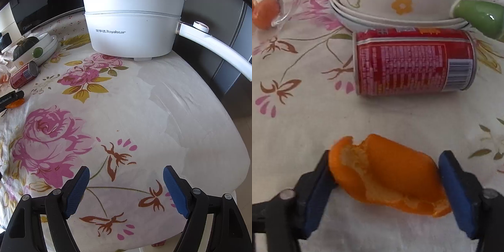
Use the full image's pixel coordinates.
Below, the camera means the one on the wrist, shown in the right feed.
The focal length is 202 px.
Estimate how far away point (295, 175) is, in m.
0.11
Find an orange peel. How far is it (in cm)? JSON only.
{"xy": [388, 177], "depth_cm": 9.6}
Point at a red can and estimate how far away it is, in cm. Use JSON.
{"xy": [414, 62], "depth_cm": 12.6}
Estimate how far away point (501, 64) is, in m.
0.20
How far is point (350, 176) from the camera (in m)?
0.09
